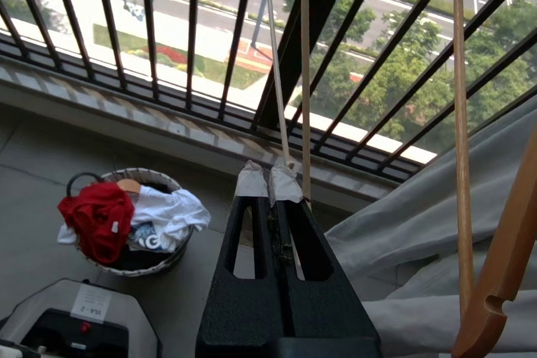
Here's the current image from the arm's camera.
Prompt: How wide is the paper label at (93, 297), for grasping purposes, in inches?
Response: 4.1 inches

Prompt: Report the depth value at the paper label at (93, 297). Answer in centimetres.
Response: 104.3 centimetres

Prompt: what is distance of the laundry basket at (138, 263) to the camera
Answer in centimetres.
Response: 104.5 centimetres

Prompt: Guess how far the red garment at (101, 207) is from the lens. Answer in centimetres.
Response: 99.9 centimetres

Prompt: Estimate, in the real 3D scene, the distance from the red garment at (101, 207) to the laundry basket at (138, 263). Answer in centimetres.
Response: 20.5 centimetres

